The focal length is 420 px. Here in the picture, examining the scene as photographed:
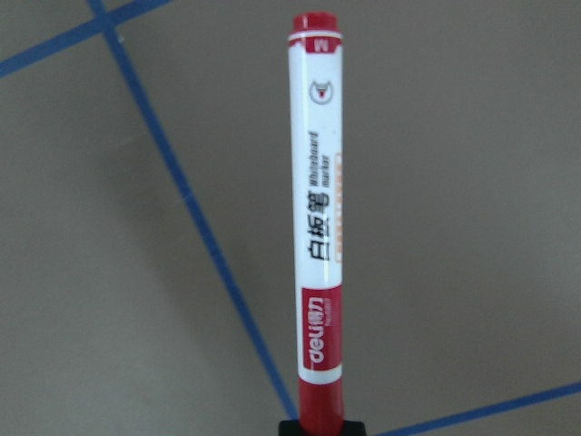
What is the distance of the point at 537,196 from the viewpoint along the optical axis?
1.003 ft

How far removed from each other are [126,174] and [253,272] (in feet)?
0.41

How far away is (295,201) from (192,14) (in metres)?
0.23

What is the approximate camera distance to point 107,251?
0.35 meters

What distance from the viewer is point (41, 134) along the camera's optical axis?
0.32 m

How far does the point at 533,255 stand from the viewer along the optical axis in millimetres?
318

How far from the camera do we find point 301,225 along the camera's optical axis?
0.12 m

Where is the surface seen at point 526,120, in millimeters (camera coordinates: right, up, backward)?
(164, 69, -291)

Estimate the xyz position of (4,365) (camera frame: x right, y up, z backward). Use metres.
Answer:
(-0.264, -0.135, -0.387)

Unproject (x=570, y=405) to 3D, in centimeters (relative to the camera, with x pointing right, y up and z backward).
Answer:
(23.3, -15.5, -34.9)

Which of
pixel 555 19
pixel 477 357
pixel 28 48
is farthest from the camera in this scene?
pixel 477 357

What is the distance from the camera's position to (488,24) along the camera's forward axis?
28.5 centimetres

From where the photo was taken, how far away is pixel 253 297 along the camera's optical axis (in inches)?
13.28

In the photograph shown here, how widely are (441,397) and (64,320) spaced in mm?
331

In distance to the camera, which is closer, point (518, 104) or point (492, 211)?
point (518, 104)

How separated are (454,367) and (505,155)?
17.5 centimetres

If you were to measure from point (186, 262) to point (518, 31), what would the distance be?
0.955 feet

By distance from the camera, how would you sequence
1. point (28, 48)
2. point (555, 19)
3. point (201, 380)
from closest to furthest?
point (555, 19) < point (28, 48) < point (201, 380)

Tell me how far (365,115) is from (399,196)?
6.5cm

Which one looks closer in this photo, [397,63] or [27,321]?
[397,63]

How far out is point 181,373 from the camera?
0.37 m

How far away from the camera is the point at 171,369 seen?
14.52 inches
